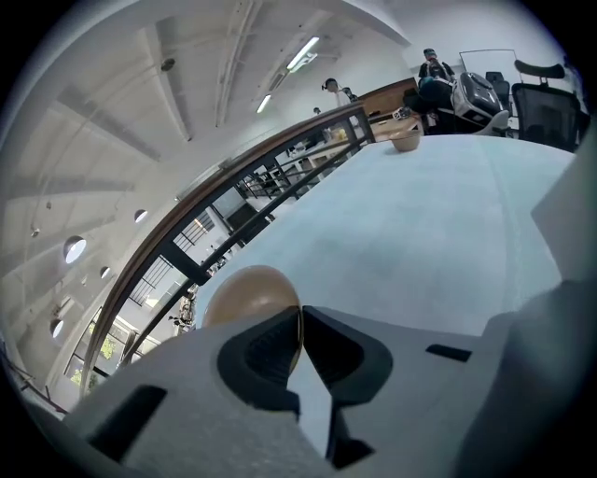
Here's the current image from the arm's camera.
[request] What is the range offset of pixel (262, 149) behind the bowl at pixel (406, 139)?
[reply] ~5 inches
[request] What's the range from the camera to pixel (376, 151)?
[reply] ~20 inches
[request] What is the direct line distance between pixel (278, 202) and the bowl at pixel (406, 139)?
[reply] ~21 inches
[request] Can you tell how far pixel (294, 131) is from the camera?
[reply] ~20 inches
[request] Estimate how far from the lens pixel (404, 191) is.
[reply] ~10 inches
